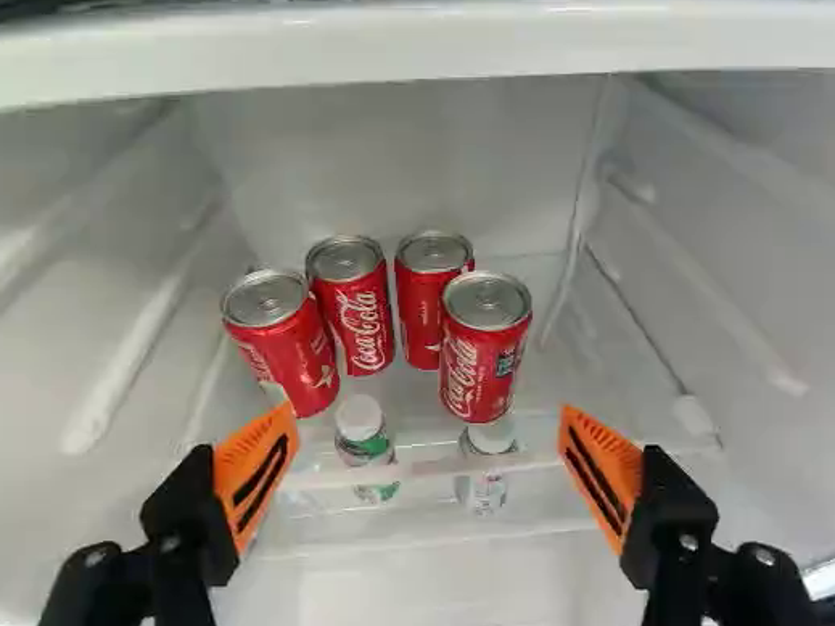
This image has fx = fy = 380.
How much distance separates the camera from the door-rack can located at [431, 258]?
Maybe 26.5 centimeters.
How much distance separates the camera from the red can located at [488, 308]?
Maybe 23.0 centimeters.
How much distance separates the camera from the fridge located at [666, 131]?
Maybe 29.7 centimeters.
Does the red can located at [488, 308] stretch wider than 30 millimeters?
Yes
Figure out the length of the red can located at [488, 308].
Probably 11.1 centimeters.
